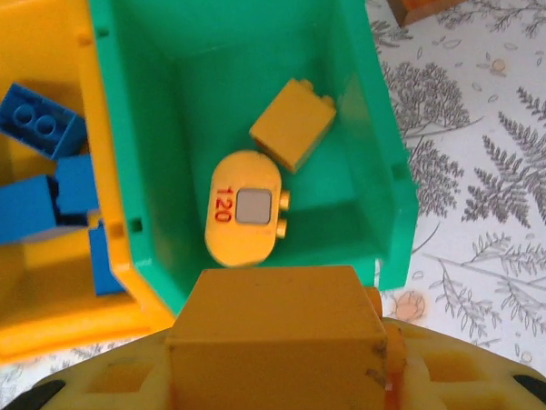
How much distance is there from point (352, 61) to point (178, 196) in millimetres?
112

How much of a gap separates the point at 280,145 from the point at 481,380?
15.1 centimetres

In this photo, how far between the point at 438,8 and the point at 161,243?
21.8cm

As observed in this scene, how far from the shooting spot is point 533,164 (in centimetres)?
21.2

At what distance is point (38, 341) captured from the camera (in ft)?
0.639

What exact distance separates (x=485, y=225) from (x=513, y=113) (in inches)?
2.86

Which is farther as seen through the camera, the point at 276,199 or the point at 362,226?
the point at 362,226

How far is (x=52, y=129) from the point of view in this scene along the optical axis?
0.730 feet

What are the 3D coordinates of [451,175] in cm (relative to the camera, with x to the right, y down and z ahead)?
(11.2, -1.9, 21.7)

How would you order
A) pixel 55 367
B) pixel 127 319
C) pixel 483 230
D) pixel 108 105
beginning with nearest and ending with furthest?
1. pixel 108 105
2. pixel 127 319
3. pixel 483 230
4. pixel 55 367

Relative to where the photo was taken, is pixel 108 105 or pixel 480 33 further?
pixel 480 33

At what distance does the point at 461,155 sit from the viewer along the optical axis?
0.713 ft

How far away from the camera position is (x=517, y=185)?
213 millimetres

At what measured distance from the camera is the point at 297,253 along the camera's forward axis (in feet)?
0.704

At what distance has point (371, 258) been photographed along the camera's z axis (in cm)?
17.5

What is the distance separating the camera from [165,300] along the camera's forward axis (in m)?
0.170

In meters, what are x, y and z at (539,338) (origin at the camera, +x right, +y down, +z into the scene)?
(0.159, 0.080, 0.206)
